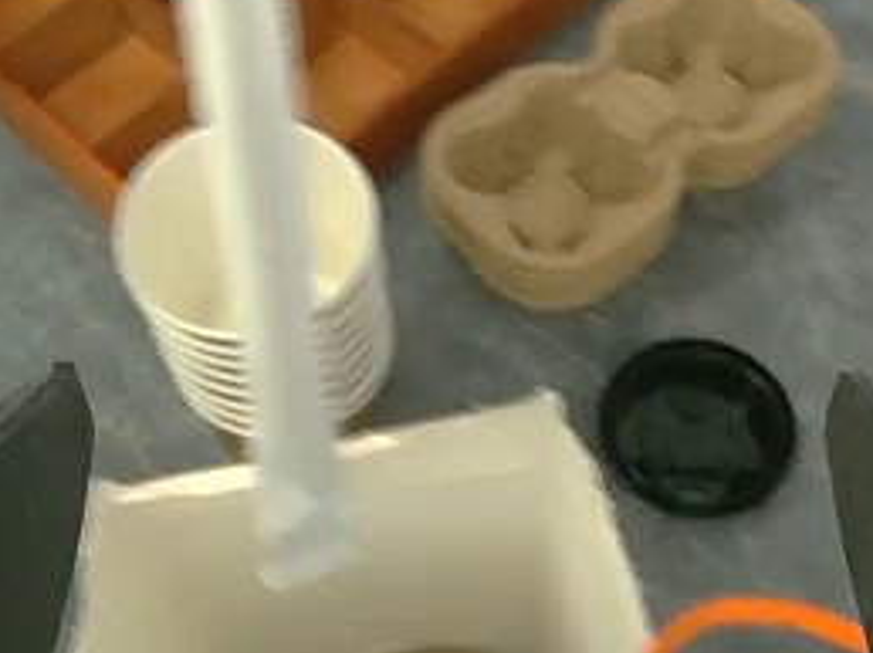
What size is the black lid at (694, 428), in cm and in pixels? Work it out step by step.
Actual span ≈ 8.7 cm
Edges: (600, 428), (793, 428)
Apparent span = 793 - 600 = 193 px
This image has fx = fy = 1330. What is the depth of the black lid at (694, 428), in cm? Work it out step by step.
Distance = focal length · actual span / apparent span = 1330 · 8.7 / 193 = 60.0 cm
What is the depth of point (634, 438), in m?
0.61
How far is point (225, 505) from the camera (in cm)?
33.0
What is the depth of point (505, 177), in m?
0.65
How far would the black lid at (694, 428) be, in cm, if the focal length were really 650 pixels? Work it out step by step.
Distance = focal length · actual span / apparent span = 650 · 8.7 / 193 = 29.3 cm
